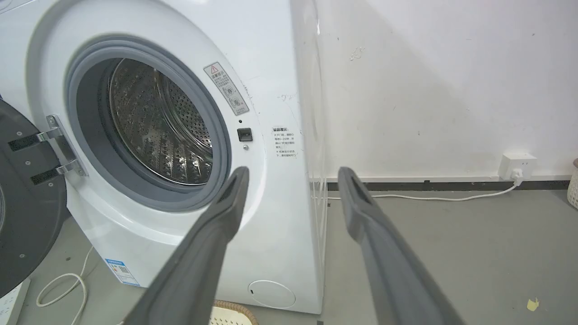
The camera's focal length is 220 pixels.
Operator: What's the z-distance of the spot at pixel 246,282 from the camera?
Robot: Maybe 53.4 cm.
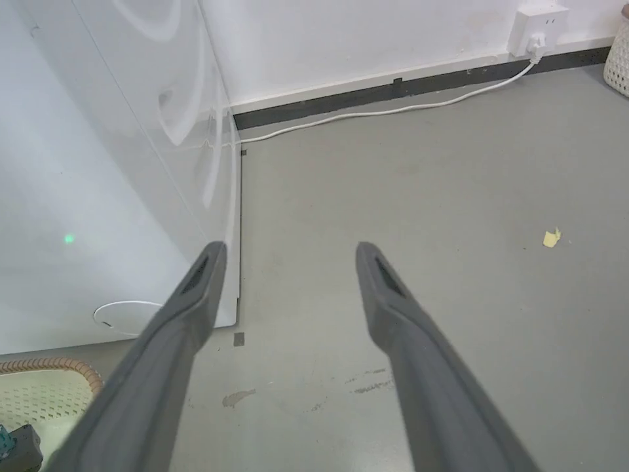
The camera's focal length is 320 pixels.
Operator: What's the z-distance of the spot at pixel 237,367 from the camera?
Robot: Maybe 46.7 cm.
